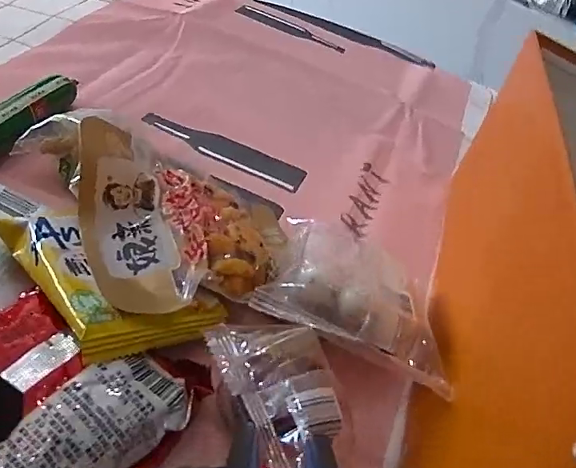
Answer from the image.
Under 0.3 meters from the camera, the surface at x=99, y=234?

Yes

Distance from camera to the surface at x=258, y=260: does it exceed 0.5 meters?

No

Depth estimate for the surface at x=334, y=98, please.

0.428 meters

Find the distance between the surface at x=367, y=81 and the camera.

0.470 meters

Looking at this photo, is the surface at x=506, y=290 farther from the camera than the surface at x=178, y=331?

No

How far from the camera would you say the surface at x=82, y=458 is?

0.166 meters

What's the straight distance from the surface at x=82, y=458 over to the surface at x=99, y=234?

0.090 meters

